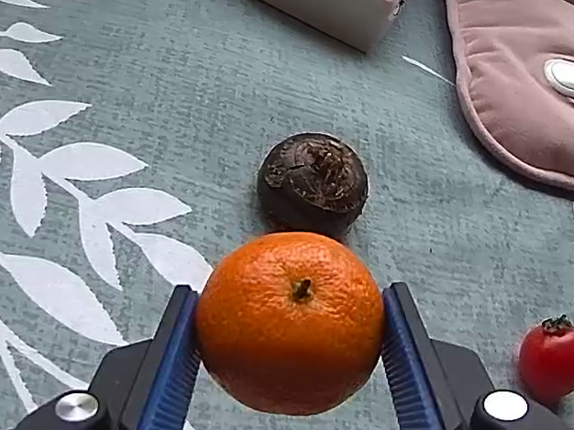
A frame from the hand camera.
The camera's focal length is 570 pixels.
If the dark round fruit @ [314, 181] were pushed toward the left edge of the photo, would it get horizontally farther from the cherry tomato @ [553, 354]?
yes

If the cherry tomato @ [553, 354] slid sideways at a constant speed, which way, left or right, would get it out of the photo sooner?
right

